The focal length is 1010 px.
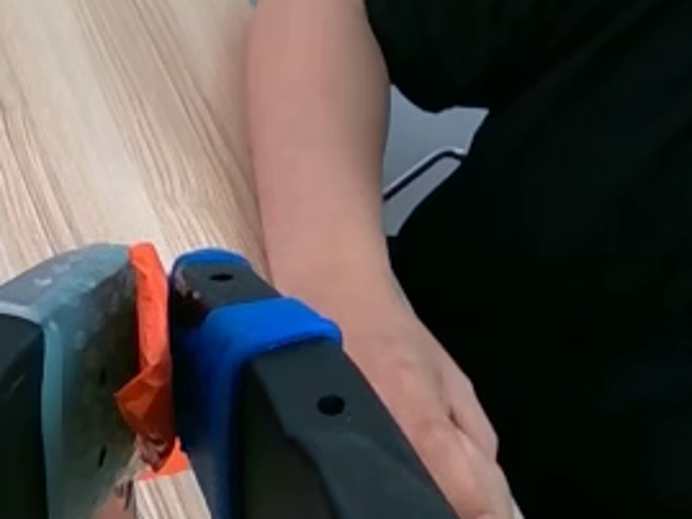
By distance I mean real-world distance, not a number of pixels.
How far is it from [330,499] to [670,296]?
0.525m

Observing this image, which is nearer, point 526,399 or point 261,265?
point 261,265

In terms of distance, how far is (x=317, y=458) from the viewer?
0.267 feet

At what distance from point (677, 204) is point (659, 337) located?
0.075 m

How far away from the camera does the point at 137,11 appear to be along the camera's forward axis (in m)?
0.629

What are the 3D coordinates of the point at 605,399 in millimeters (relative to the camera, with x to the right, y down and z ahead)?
(150, 82, 603)

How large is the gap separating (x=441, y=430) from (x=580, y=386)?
7.04 inches

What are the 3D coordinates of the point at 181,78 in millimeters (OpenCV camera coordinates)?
(-102, -112, 615)

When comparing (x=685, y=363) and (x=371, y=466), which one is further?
(x=685, y=363)

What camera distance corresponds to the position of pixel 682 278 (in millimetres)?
564

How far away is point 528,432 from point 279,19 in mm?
304

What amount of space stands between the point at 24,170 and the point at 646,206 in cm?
33.7

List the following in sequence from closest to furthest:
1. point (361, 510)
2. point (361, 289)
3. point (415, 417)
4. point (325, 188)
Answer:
point (361, 510)
point (415, 417)
point (361, 289)
point (325, 188)

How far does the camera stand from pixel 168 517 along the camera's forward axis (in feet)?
1.446

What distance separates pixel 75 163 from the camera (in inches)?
20.83

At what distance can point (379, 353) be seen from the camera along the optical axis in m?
0.481

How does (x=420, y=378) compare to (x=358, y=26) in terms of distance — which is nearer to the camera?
(x=420, y=378)

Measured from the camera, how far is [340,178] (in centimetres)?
55.8

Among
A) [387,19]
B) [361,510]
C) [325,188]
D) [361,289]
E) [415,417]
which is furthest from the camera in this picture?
[387,19]

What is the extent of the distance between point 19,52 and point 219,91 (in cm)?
12.9

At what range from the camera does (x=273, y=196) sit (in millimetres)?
567

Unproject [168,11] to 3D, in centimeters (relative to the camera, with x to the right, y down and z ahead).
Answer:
(-11.5, -16.1, 64.6)

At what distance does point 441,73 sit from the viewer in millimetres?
635
